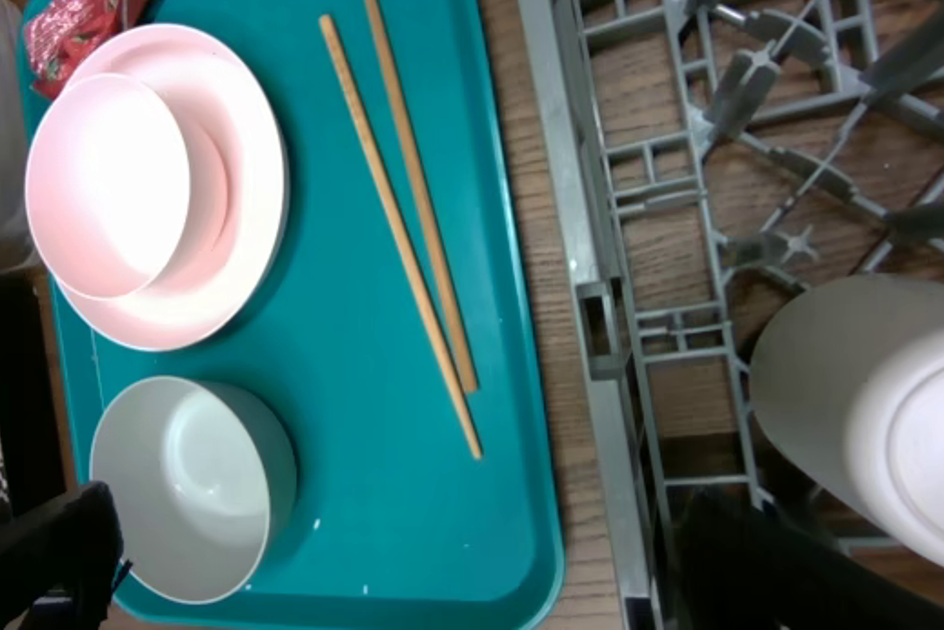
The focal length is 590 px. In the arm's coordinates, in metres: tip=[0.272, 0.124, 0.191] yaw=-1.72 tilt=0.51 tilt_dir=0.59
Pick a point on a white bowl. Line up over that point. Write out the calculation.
White bowl: at (193, 463)
Where the gripper would land: (543, 356)
Gap right in the image ≈ -0.206 m
Gap up in the image ≈ -0.080 m
Image right, in the arm's axes = (cos(yaw), sin(yaw)) = (cos(-1.72), sin(-1.72)) = (-0.149, -0.989)
Image up, in the arm's axes = (-sin(yaw), cos(yaw)) = (0.989, -0.149)
Move = gap right · image right + gap up · image up = -0.206 · (-0.149, -0.989) + (-0.080) · (0.989, -0.149) = (-0.048, 0.216) m
New position = tip + move = (0.272, 0.124) + (-0.048, 0.216) = (0.224, 0.340) m
Distance to move = √((-0.048)² + 0.216²) = 0.221 m
Lined up before the move (within 0.02 m)? 0.221 ≥ 0.02, so no
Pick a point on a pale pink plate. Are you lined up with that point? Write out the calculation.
Pale pink plate: at (170, 55)
Where the gripper would land: (543, 356)
Gap right in the image ≈ -0.207 m
Gap up in the image ≈ 0.158 m
Image right, in the arm's axes = (cos(yaw), sin(yaw)) = (cos(-1.72), sin(-1.72)) = (-0.149, -0.989)
Image up, in the arm's axes = (-sin(yaw), cos(yaw)) = (0.989, -0.149)
Move = gap right · image right + gap up · image up = -0.207 · (-0.149, -0.989) + 0.158 · (0.989, -0.149) = (0.187, 0.181) m
New position = tip + move = (0.272, 0.124) + (0.187, 0.181) = (0.459, 0.305) m
Distance to move = √(0.187² + 0.181²) = 0.260 m
Lined up (within 0.02 m)? 0.260 ≥ 0.02, so no
